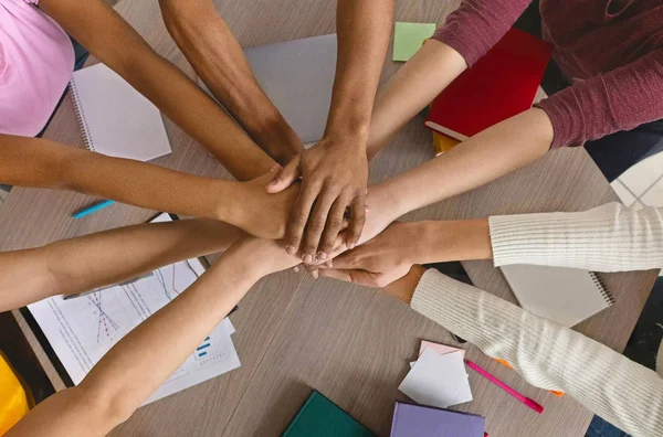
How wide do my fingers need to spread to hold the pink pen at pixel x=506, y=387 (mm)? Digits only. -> 8
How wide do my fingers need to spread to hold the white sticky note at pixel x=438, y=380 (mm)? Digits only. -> 77
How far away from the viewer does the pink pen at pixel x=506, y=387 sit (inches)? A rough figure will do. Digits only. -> 42
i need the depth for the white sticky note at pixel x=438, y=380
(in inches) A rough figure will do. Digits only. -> 42
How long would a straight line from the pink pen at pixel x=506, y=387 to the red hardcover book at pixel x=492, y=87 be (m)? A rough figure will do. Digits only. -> 0.43
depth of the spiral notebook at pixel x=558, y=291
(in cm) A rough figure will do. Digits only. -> 108
